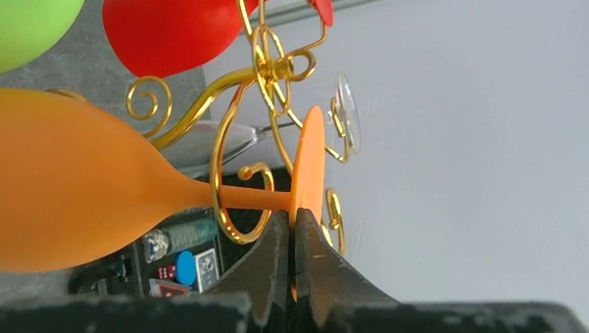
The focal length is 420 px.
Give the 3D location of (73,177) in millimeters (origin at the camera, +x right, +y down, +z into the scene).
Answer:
(-72, 4, 138)

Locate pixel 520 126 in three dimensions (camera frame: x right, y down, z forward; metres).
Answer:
(0.420, -0.074, 0.775)

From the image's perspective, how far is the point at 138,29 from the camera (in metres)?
0.330

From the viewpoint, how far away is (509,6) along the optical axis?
77.6cm

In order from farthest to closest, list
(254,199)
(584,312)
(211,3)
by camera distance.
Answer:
(584,312) → (211,3) → (254,199)

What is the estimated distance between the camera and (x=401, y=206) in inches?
32.99

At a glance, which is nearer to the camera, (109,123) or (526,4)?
(109,123)

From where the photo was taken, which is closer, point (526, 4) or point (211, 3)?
point (211, 3)

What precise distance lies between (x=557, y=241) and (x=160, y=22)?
30.26 inches

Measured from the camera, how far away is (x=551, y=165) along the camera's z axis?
29.98 inches

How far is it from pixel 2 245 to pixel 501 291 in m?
0.841

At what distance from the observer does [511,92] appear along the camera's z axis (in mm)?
778

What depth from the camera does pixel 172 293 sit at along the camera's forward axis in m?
0.570

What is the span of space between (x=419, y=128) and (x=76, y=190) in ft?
2.495

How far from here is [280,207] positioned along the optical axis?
0.144 meters

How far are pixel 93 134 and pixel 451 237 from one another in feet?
2.554

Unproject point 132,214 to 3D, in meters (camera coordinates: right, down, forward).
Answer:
(-0.056, 0.016, 0.147)

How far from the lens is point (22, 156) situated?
13.6 centimetres

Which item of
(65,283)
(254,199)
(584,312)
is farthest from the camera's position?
(584,312)

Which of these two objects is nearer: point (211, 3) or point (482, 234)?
point (211, 3)

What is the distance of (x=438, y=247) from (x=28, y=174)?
2.599 ft

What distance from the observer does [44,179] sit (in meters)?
0.136

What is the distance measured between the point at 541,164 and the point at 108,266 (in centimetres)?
73.4
